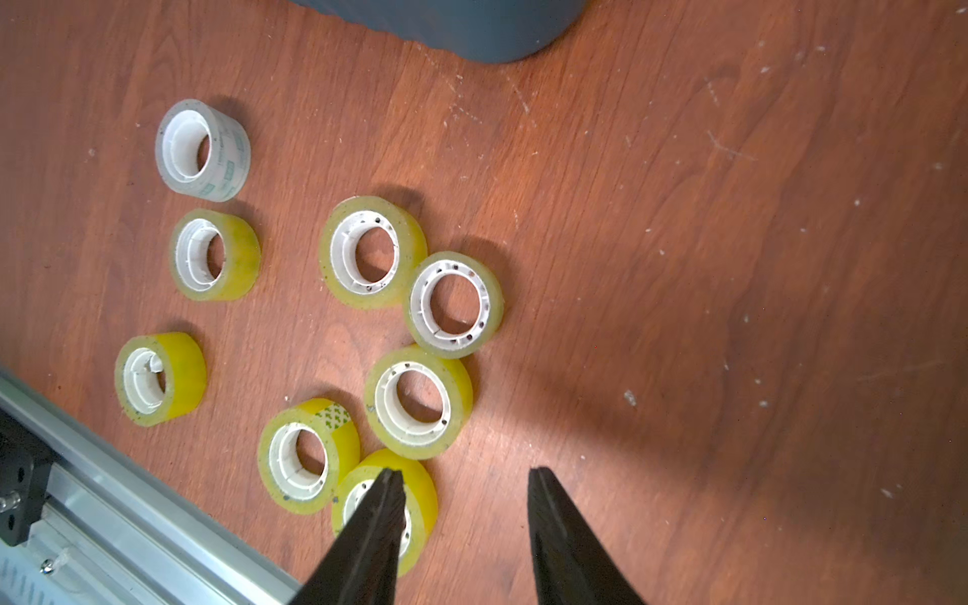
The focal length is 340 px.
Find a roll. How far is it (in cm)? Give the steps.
Location: (159, 356)
Edges: (116, 390), (204, 362)
Apparent size = √((204 − 116)² + (390 − 362)²) = 92 px
Physical size ≈ 5.1 cm
Distance = focal length × physical size ÷ apparent size = 340 × 5.1 ÷ 92 = 18.8 cm
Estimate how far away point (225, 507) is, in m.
0.199
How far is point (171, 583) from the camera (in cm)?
20.8
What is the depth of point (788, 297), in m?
0.126
